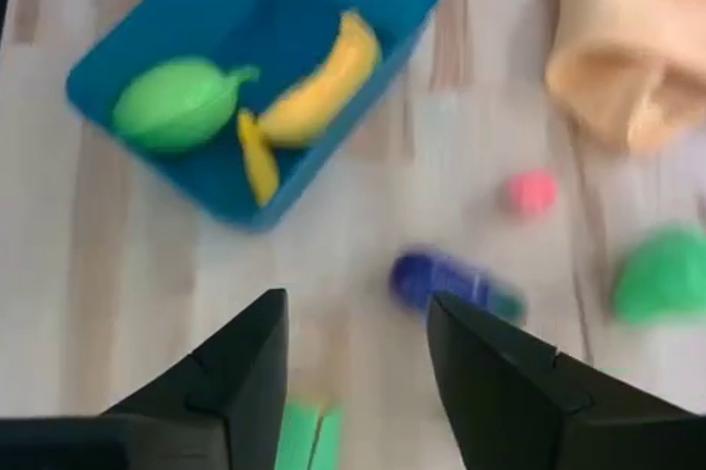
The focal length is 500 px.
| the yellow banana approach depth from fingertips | 8.0 inches |
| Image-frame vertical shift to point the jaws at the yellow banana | up |
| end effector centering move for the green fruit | 3.5 inches to the left, then 1.0 inches up |
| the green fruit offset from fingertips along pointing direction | 6.9 inches |
